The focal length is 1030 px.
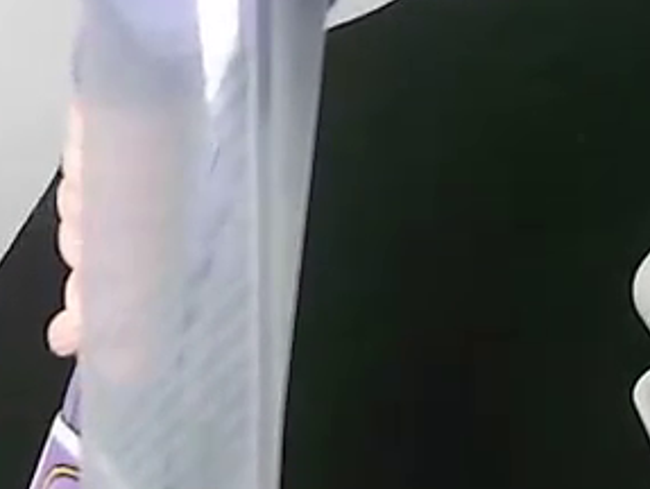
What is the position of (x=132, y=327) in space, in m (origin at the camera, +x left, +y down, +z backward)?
(0.023, 0.010, -0.122)

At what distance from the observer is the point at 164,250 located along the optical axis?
121mm

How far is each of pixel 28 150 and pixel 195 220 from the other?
1021 millimetres

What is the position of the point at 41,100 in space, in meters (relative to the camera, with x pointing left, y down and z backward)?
(0.288, -0.148, -1.035)

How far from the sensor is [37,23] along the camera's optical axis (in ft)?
3.186

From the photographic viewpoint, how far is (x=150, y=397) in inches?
4.80

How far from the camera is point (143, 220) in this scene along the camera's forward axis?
0.400ft

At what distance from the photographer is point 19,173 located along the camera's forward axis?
1118 mm

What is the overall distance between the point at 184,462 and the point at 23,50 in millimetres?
945

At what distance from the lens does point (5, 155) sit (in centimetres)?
110.6

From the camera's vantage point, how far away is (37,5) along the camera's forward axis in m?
0.956

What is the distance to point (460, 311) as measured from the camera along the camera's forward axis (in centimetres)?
41.9

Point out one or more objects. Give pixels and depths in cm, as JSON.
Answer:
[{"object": "pouch", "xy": [189, 327], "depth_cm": 12.1}]
